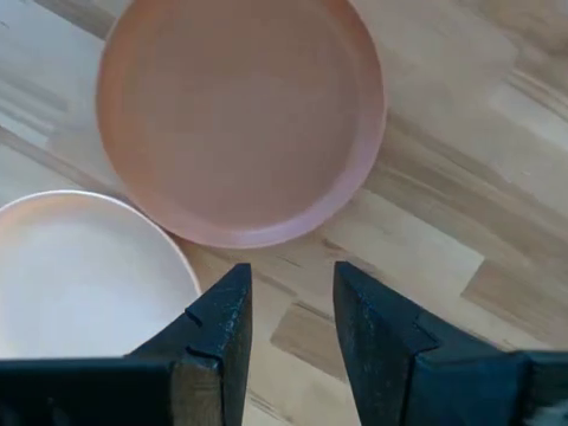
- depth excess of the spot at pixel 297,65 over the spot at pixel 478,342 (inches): 8
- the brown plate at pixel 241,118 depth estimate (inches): 10
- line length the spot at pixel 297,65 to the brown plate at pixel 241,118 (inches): 2
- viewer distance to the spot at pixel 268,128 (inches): 11
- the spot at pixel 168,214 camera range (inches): 11
